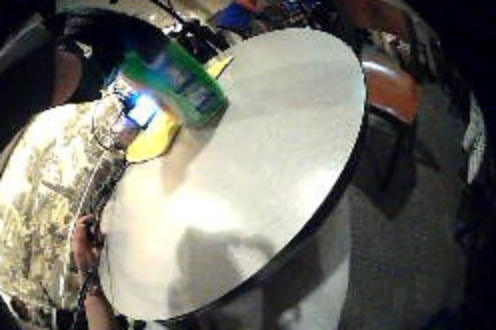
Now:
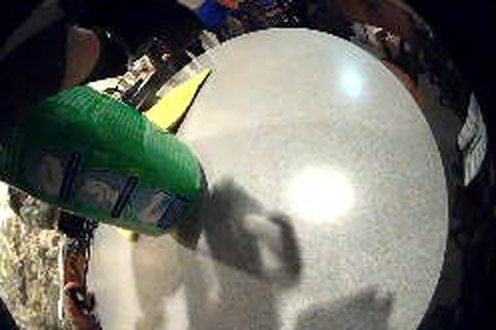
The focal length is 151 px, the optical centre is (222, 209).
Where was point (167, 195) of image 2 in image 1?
[203, 92]
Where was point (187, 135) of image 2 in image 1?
hidden
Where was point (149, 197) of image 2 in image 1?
[193, 89]
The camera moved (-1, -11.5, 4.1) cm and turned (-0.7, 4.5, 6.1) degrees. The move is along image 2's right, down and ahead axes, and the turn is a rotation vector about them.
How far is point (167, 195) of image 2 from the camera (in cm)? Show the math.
Match in image 1: (203, 92)
Lens distortion: too large to triangulate
Depth ~ 9.1 cm
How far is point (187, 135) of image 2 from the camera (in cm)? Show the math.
Match in image 1: hidden, so can't triangulate
Depth ~ 16.3 cm
